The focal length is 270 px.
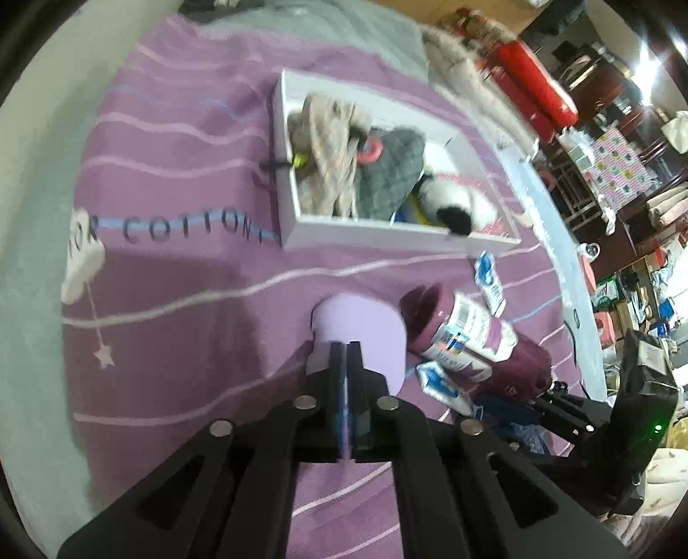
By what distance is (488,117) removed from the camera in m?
0.682

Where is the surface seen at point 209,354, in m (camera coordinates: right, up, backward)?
(-0.059, -0.033, -0.103)

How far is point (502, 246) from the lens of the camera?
0.259 meters

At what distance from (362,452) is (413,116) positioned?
1.177 ft

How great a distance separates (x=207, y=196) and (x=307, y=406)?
117 mm

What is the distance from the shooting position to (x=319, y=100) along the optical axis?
0.467ft

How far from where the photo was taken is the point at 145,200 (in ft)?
0.337

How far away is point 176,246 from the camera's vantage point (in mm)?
104

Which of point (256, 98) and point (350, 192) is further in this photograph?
point (256, 98)

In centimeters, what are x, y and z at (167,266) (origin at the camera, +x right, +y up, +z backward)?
(-7.7, 0.6, -9.9)

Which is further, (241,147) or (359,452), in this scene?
(241,147)

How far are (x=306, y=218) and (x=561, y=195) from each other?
2.573 meters

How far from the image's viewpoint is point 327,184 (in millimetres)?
156

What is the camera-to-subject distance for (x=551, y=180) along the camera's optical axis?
172.3 centimetres

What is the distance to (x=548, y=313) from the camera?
28.4cm

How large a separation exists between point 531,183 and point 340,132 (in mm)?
1058

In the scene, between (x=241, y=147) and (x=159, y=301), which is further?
(x=241, y=147)
